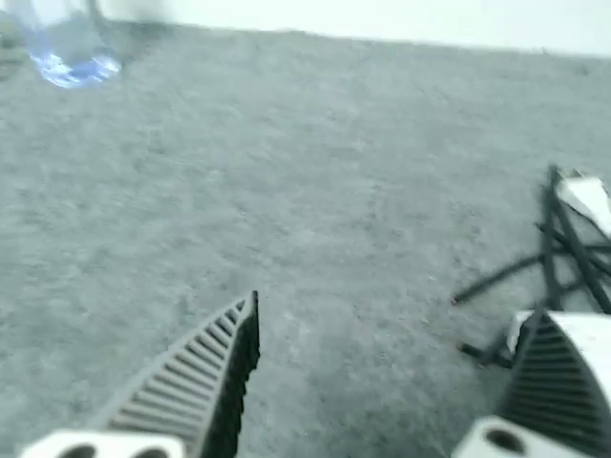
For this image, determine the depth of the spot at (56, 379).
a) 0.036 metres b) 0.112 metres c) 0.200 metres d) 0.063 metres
c
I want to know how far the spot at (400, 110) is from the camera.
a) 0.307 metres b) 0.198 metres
a
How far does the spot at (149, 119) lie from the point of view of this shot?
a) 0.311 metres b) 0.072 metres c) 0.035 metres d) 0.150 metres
a
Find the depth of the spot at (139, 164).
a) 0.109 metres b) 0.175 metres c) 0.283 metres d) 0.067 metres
c
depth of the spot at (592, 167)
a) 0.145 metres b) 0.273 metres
b
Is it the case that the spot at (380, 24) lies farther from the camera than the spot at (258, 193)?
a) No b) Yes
b
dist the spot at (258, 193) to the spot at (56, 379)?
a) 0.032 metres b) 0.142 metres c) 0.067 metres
b
